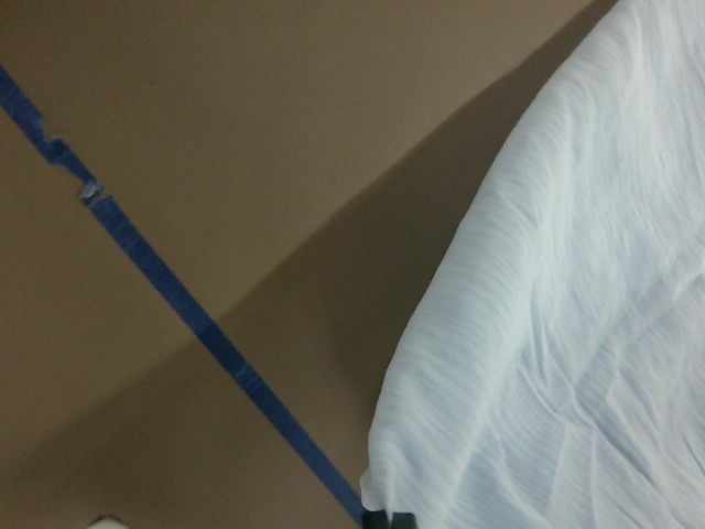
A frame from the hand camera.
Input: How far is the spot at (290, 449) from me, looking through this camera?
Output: 26.1 cm
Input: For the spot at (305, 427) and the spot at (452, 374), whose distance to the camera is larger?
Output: the spot at (305, 427)
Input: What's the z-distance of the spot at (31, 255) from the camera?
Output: 21.5 cm
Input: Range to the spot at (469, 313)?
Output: 21.3 cm
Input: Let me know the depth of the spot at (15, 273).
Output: 21.3 cm
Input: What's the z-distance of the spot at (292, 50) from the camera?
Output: 24.5 cm
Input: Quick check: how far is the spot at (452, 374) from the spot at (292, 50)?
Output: 16.6 cm
